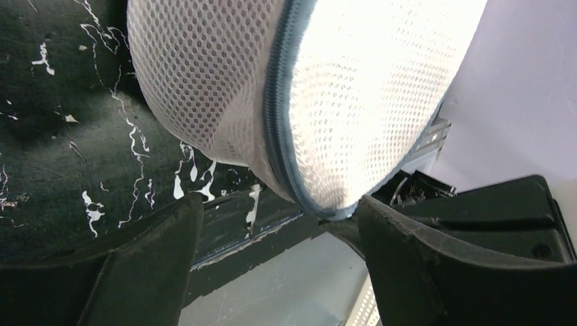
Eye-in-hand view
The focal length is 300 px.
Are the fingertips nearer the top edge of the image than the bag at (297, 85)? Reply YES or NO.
NO

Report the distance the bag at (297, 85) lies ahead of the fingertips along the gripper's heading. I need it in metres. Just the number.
0.007

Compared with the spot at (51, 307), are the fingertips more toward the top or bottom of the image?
top

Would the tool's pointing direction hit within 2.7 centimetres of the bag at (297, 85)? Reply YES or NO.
NO

